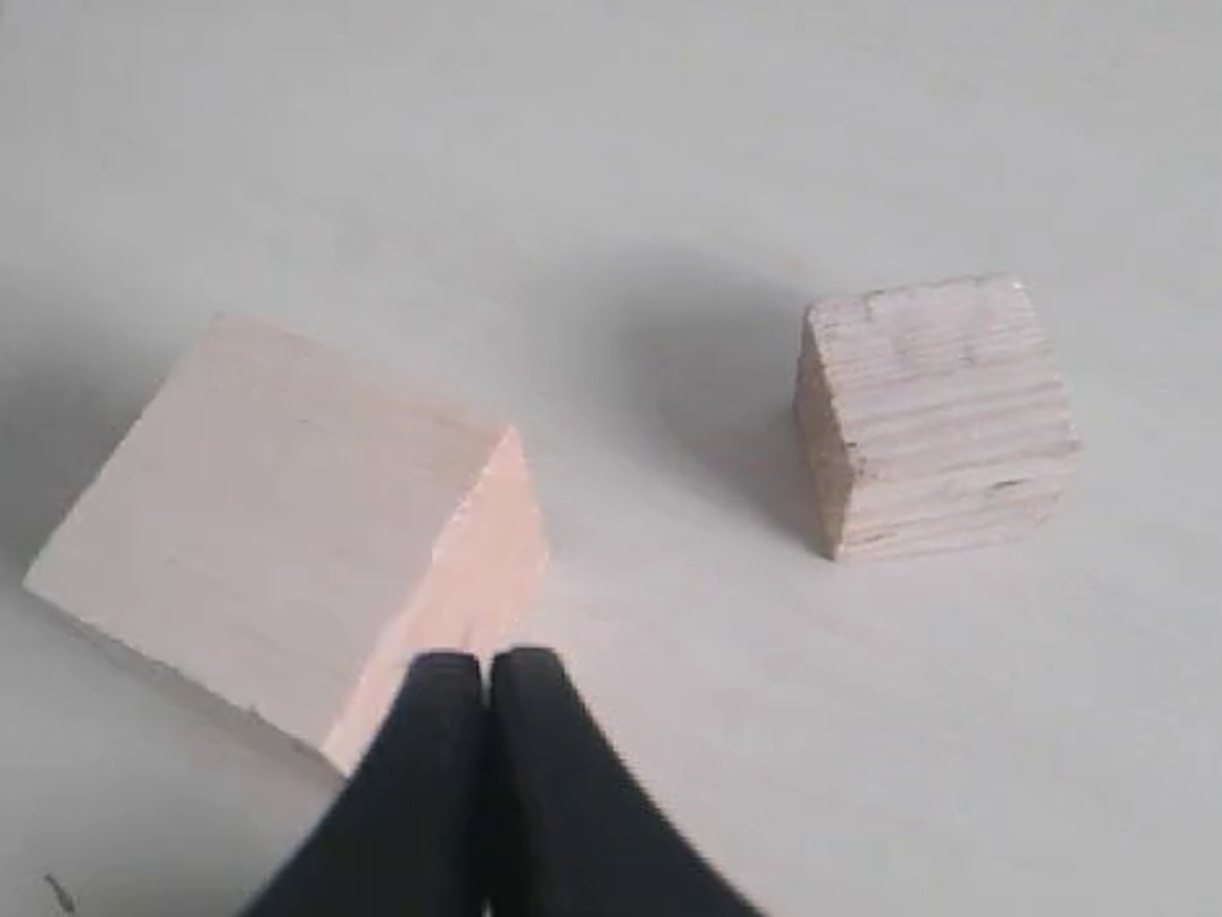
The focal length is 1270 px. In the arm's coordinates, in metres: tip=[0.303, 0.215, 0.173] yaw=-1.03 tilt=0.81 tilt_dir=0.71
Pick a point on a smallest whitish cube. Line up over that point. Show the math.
Smallest whitish cube: at (930, 395)
Where the gripper would land: (608, 898)
Gap right in the picture ≈ 0.081 m
Gap up in the picture ≈ 0.105 m
Picture right, in the arm's axes = (cos(yaw), sin(yaw)) = (cos(-1.03), sin(-1.03)) = (0.515, -0.857)
Picture up, in the arm's axes = (-sin(yaw), cos(yaw)) = (0.857, 0.515)
Move = gap right * picture right + gap up * picture up = 0.081 * (0.515, -0.857) + 0.105 * (0.857, 0.515) = (0.132, -0.015) m
Target = tip + move = (0.303, 0.215) + (0.132, -0.015) = (0.435, 0.200) m
Length of the move = sqrt(0.132^2 + (-0.015)^2) = 0.133 m
Already lined up (within 0.02 m)? 0.133 >= 0.02, so no
